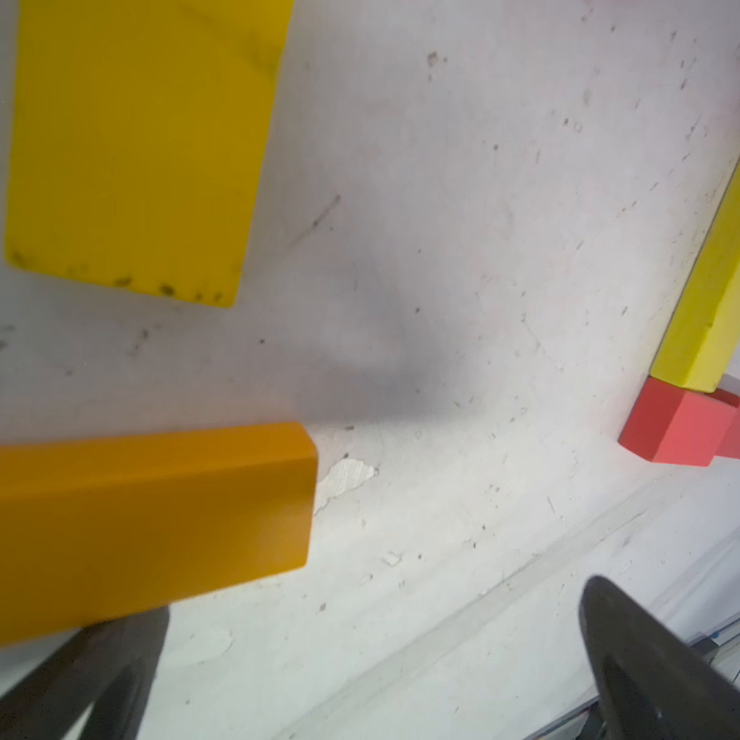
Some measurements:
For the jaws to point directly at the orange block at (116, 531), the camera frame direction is up.
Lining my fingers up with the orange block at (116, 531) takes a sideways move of 45 millimeters to the left.
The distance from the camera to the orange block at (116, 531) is 71 millimeters.
